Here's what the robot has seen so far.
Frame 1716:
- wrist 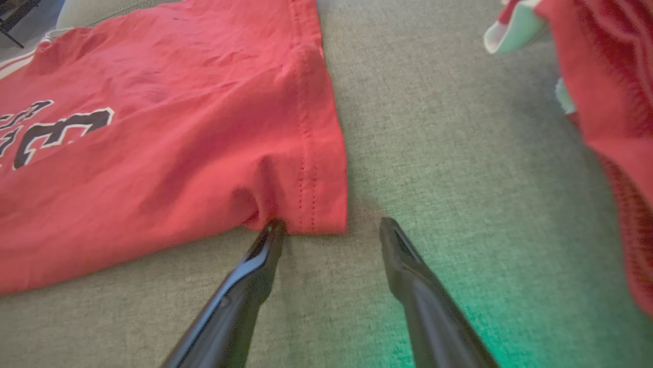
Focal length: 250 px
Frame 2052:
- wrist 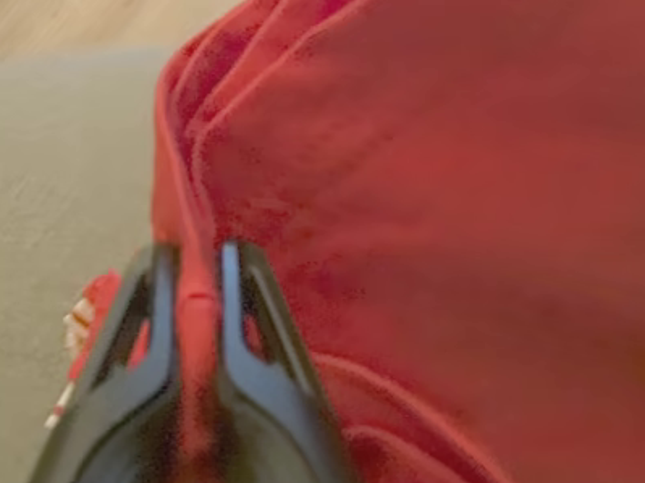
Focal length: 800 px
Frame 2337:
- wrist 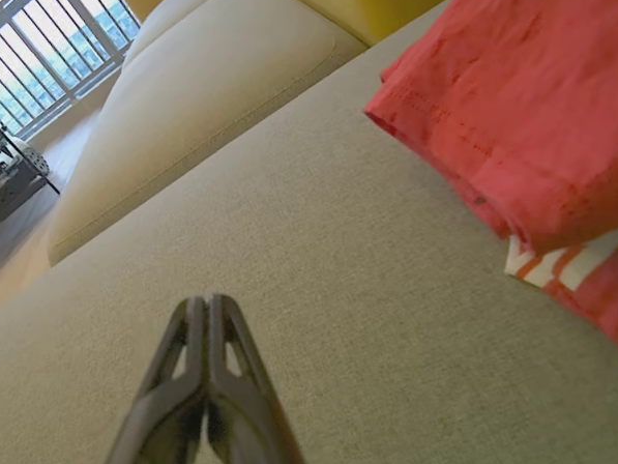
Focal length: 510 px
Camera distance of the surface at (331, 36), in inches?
27.9
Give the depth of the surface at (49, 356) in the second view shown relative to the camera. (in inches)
11.8
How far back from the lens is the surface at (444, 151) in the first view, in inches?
4.3
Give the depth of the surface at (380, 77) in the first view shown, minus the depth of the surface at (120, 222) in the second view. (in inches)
-8.2
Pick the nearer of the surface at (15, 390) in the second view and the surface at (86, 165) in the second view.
surface at (15, 390) in the second view
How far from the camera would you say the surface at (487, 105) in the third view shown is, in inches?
8.6
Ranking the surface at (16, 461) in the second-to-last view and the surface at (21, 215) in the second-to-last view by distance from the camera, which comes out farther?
surface at (21, 215) in the second-to-last view
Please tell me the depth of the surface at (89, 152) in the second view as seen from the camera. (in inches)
15.3
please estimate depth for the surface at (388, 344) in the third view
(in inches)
8.5
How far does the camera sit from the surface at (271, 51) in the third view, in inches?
29.6
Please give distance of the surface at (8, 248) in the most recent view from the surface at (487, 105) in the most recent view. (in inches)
95.4
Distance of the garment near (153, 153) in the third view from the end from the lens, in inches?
4.5
